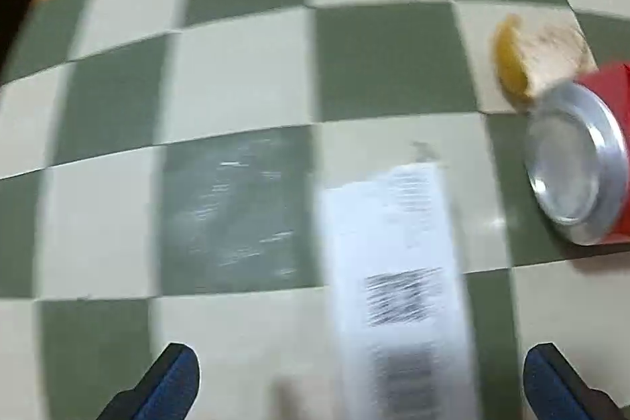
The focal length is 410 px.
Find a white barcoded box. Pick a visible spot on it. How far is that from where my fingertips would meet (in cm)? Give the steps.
Where the fingertips would meet: at (359, 336), depth ≈ 13.1 cm
White barcoded box: at (398, 305), depth ≈ 12.6 cm
Ahead = object depth - fingertip depth = 12.6 - 13.1 = -0.5 cm
Right of the fingertips ≈ 1.2 cm
Down from the fingertips ≈ -1.1 cm
Total distance = √(ahead² + right² + down²) = √((-0.5)² + 1.2² + (-1.1)²) = 1.7 cm
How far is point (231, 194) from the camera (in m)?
0.169
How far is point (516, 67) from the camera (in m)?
0.160
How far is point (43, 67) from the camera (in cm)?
18.9
